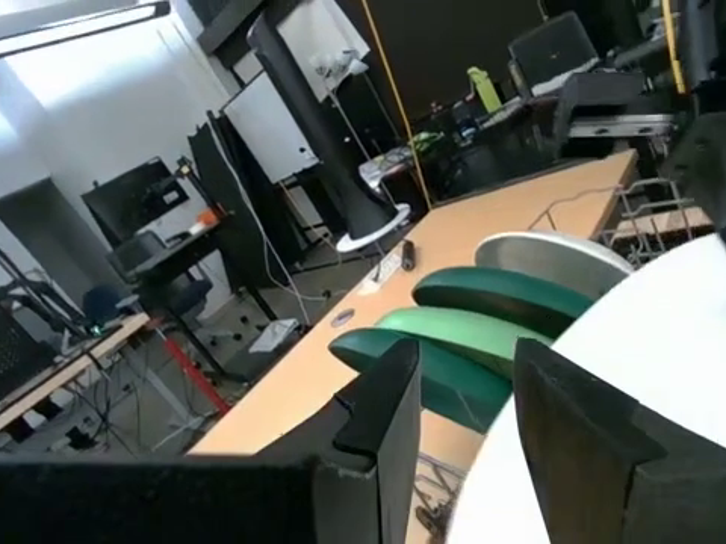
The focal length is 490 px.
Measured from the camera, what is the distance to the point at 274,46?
6.580 feet

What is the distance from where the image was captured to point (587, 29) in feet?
9.078

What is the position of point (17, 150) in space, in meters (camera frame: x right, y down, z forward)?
(-2.893, -1.023, 4.377)

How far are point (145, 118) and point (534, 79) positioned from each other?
3385mm

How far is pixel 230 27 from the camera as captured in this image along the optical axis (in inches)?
174.45

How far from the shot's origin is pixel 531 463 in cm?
8.7

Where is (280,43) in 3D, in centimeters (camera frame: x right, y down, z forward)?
(-33.0, -92.8, 202.2)

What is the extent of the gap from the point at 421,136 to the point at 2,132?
373.9 cm

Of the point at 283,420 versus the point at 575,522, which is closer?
the point at 575,522

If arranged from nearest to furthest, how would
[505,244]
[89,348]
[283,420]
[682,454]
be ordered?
[682,454] < [505,244] < [283,420] < [89,348]

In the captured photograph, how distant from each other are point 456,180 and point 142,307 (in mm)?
2098

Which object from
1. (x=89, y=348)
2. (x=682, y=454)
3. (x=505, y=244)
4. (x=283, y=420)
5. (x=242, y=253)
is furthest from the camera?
(x=242, y=253)

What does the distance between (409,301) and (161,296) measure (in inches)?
96.24

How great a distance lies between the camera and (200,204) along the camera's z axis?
10.420 ft

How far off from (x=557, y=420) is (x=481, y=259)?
0.515 metres

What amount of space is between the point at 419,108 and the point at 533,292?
3.639 m

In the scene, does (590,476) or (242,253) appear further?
(242,253)

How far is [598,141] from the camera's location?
250 mm

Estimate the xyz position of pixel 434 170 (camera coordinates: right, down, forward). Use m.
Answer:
(0.393, -0.553, 2.639)

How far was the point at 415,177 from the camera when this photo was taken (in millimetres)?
2612

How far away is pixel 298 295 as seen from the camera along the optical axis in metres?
4.064

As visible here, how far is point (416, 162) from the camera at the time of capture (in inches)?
100.71

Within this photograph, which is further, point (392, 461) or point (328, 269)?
point (328, 269)
